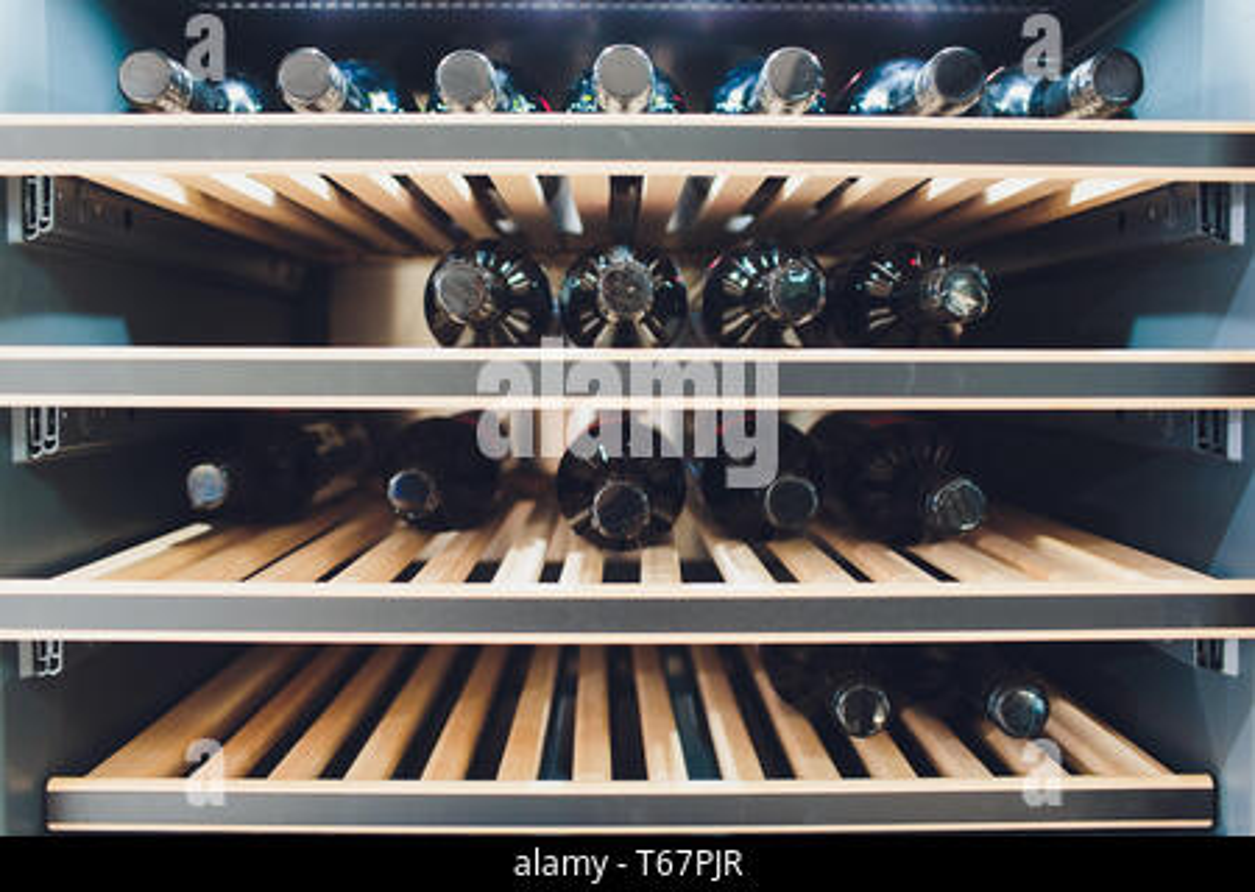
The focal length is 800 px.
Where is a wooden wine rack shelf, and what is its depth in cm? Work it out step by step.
Pixel: (592, 756)
Edge pixels: (57, 781), (1211, 781)
Apparent span = 1211 - 57 = 1154 px
True span: about 59.9 cm
Distance = focal length * true span / apparent span = 800 * 59.9 / 1154 = 41.5 cm
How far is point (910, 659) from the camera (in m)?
0.473
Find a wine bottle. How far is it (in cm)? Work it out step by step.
Pixel: (280, 466)
Edge pixels: (188, 491), (369, 444)
Apparent span = sqrt((369 - 188)^2 + (491 - 444)^2) = 187 px
True span: about 11.9 cm
Distance = focal length * true span / apparent span = 800 * 11.9 / 187 = 50.9 cm
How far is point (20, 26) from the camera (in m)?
0.376
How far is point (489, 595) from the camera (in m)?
0.358
